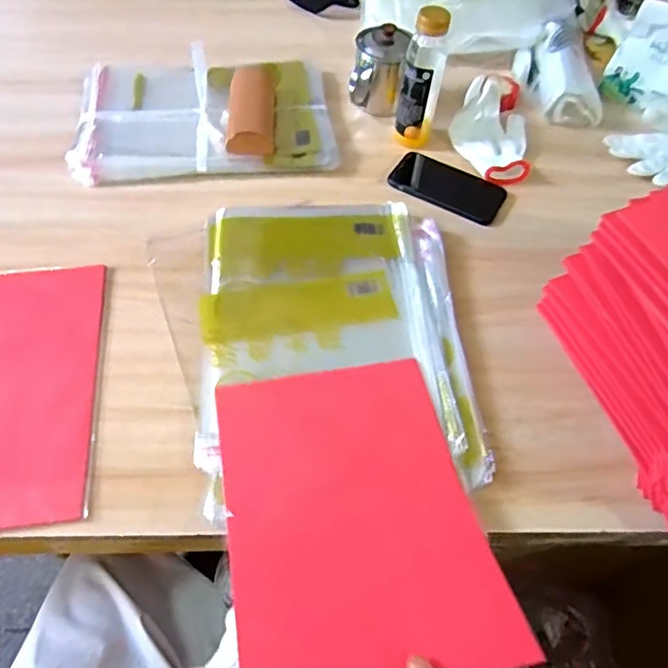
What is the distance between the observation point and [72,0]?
1.008 meters

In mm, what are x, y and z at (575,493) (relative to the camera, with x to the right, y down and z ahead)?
(226, 149, 535)

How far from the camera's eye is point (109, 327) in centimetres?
61.2

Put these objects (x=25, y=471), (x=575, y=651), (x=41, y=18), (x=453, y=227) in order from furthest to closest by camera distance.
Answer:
(x=575, y=651) → (x=41, y=18) → (x=453, y=227) → (x=25, y=471)

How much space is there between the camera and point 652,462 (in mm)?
533

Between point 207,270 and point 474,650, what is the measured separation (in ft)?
1.518

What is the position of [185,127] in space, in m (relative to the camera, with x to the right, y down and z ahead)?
(-0.202, -0.281, 0.779)

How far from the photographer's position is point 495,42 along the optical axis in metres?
0.878

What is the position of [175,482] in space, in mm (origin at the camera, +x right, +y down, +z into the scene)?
(-144, 135, 521)

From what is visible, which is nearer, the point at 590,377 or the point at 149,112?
the point at 590,377

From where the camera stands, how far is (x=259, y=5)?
3.360 feet

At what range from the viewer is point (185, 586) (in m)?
0.610

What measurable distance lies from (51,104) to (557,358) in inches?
30.02

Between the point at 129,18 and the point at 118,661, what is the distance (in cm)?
99.6

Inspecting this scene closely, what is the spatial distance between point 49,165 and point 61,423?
0.381m

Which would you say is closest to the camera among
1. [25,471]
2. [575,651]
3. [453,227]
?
[25,471]

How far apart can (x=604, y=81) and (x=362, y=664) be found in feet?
2.868

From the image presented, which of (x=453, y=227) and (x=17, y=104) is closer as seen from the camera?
(x=453, y=227)

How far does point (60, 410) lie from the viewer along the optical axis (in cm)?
55.8

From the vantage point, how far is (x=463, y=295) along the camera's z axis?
26.19 inches

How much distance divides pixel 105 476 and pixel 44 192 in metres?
0.400

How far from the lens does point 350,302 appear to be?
63.2 cm

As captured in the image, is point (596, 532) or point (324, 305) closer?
point (596, 532)
